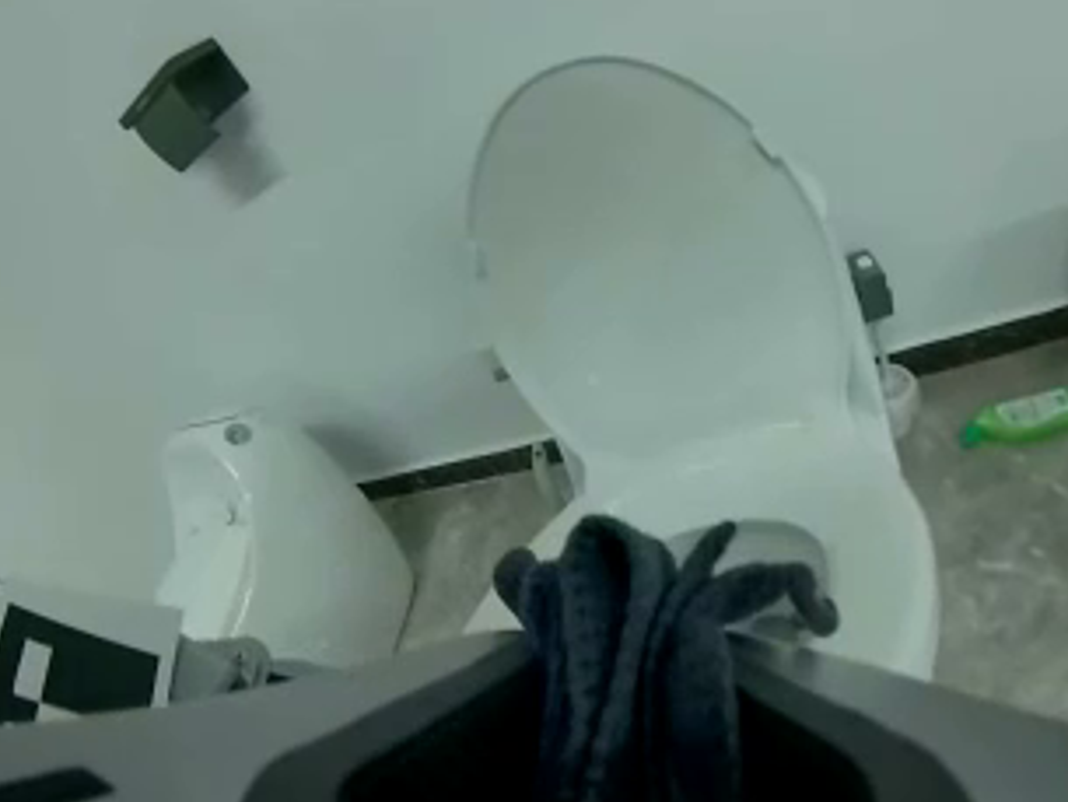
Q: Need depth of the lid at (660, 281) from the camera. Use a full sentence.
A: The lid at (660, 281) appears at a camera distance of 0.495 meters.
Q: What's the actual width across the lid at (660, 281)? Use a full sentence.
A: The span of the lid at (660, 281) from edge to edge is 0.317 meters.
